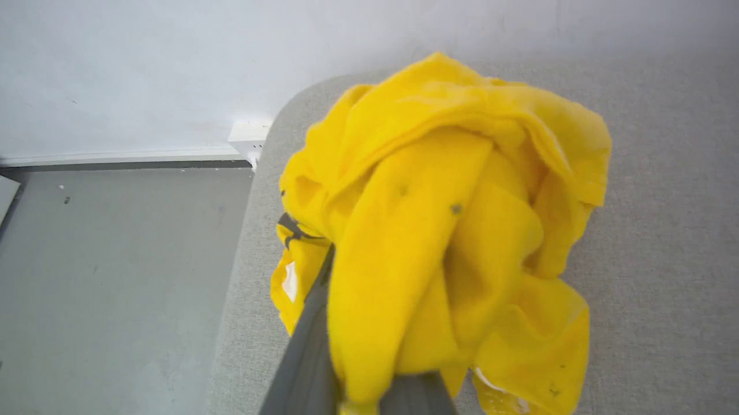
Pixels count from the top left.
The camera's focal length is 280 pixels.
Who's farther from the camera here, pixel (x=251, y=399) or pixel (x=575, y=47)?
Pixel (x=575, y=47).
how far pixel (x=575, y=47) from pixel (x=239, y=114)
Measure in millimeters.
569 mm.
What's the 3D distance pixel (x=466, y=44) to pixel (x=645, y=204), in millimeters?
263 mm.
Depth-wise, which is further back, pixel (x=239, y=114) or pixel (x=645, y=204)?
Pixel (x=239, y=114).
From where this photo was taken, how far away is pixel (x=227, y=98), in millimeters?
538 mm.
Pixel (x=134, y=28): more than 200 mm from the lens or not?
Yes.
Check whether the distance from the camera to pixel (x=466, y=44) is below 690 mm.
Yes.
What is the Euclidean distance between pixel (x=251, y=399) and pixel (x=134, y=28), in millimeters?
521 mm.
